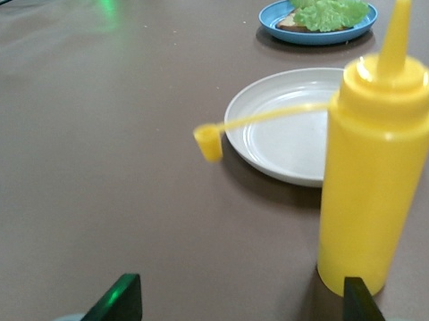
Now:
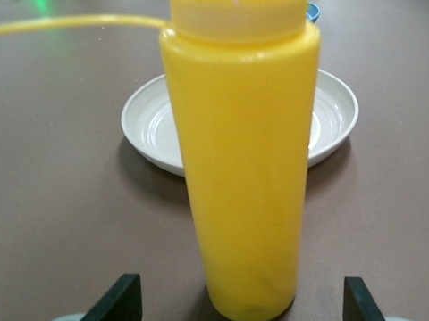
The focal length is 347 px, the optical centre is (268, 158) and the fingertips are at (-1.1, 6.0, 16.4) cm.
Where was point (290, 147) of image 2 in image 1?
[406, 191]
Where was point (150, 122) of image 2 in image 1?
[248, 129]
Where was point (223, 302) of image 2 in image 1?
[335, 283]
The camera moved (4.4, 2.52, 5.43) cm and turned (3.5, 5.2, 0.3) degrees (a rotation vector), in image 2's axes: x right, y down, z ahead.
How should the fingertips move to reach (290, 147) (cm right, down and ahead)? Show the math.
Match in image 1: (406, 191)
Lens distortion: small
Without the rotation = (406, 191) rotated by (-3.5, -5.2, -0.3) degrees = (372, 211)
Disparity in x = 372 - 290 = 82 px
Pixels from centre = 372 - 268 = 104 px
Depth = (focal length * move right - pixels from centre * move ahead) / disparity = (347 * 4.4 - 104 * 5.43) / 82 = (1526.8 - 564.72) / 82 = 962.08 / 82 = 11.7 cm
Right of the camera = (x - centre x) * depth / focal length = (290 - 268) * 11.7 / 347 = 0.7 cm
Down from the camera = (y - centre y) * depth / focal length = (147 - 158) * 11.7 / 347 = -0.4 cm
Offset = (right, down, depth) - fingertips = (0.7, -0.4, 11.7) - (-1.1, 6.0, 16.4) = (1.8, -6.4, -4.7) cm
Between the fingers? no
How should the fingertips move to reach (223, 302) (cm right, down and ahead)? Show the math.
Match in image 1: (335, 283)
Lens distortion: small
Without the rotation = (335, 283) rotated by (-3.5, -5.2, -0.3) degrees = (305, 305)
Disparity in x = 305 - 223 = 82 px
Pixels from centre = 305 - 268 = 37 px
Depth = (focal length * move right - pixels from centre * move ahead) / disparity = (347 * 4.4 - 37 * 5.43) / 82 = (1526.8 - 200.91) / 82 = 1325.89 / 82 = 16.2 cm
Right of the camera = (x - centre x) * depth / focal length = (223 - 268) * 16.2 / 347 = -2.1 cm
Down from the camera = (y - centre y) * depth / focal length = (302 - 158) * 16.2 / 347 = 6.7 cm
Offset = (right, down, depth) - fingertips = (-2.1, 6.7, 16.2) - (-1.1, 6.0, 16.4) = (-1.0, 0.7, -0.2) cm
Between the fingers? yes
